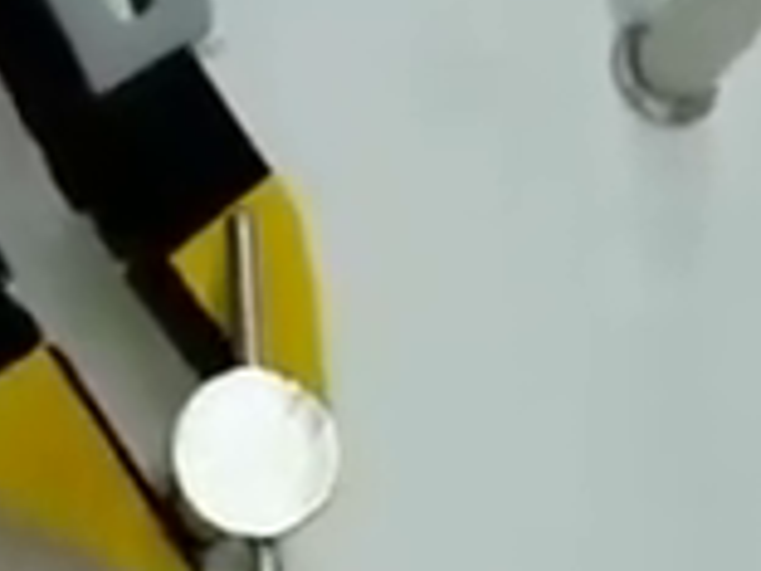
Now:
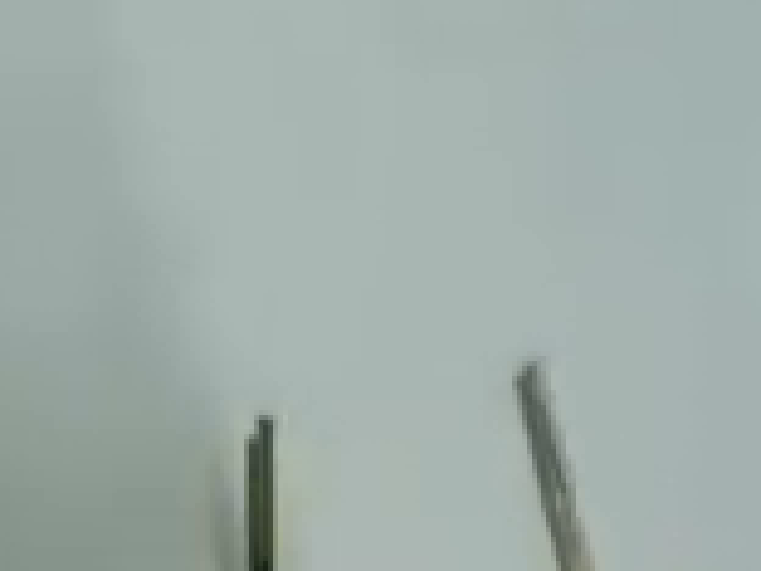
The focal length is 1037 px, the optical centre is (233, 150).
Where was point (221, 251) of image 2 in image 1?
out of view
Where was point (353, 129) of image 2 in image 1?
out of view
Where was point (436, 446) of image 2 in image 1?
out of view
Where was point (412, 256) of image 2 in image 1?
out of view
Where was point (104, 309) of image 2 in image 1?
out of view
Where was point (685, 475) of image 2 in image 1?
out of view
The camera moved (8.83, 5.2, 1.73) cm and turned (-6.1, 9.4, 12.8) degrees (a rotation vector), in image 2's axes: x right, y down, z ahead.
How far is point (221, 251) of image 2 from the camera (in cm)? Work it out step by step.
In image 1: out of view, so can't triangulate
Depth by eye ≈ 16.7 cm
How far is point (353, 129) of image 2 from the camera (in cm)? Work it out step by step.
In image 1: out of view, so can't triangulate
Depth by eye ≈ 17.9 cm
